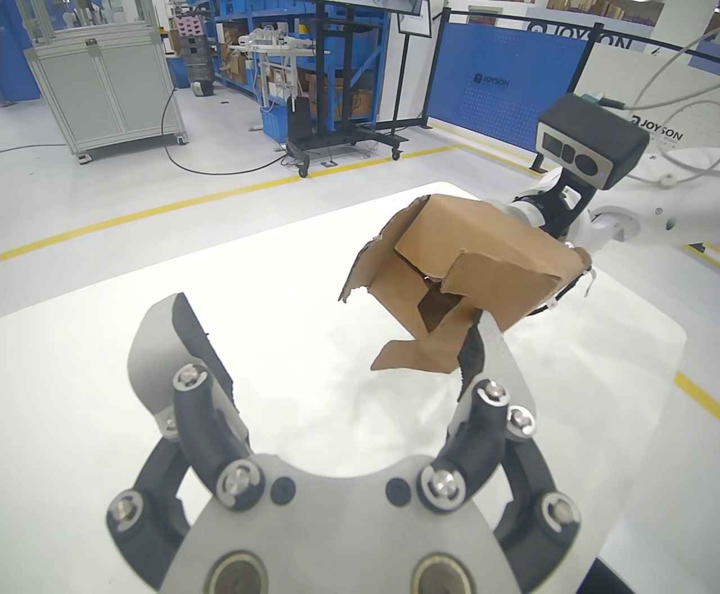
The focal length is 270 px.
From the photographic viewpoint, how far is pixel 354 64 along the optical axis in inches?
99.28

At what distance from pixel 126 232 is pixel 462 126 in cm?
342.3

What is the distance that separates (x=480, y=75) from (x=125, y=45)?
3227mm

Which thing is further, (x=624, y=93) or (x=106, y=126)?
(x=106, y=126)

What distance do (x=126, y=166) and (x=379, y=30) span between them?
2.651 meters

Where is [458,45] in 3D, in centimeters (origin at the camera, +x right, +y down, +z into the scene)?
(120.3, -267.2, 265.0)

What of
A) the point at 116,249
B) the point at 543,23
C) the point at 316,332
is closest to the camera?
the point at 316,332

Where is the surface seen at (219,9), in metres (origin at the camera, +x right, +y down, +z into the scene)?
(-1.958, -4.581, 3.848)

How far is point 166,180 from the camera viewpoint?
2013 mm

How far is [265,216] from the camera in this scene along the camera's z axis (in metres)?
1.704

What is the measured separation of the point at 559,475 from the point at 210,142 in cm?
332.9

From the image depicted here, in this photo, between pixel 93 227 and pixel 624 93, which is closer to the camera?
pixel 93 227

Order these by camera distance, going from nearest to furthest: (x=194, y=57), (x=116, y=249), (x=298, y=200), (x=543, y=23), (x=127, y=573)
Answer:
(x=127, y=573), (x=116, y=249), (x=298, y=200), (x=543, y=23), (x=194, y=57)

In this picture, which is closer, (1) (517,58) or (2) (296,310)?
(2) (296,310)

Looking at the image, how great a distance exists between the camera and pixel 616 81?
1.872m

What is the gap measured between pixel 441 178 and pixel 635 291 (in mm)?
1535

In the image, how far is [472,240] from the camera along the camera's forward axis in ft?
0.468

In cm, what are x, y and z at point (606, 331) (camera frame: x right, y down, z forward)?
(41.1, 4.9, 40.0)

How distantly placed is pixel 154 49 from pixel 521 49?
125.12 inches

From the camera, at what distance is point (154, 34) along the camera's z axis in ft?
6.383

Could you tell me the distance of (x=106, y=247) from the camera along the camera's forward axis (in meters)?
1.448

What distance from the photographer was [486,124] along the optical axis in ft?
9.153

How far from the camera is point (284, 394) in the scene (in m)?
0.302
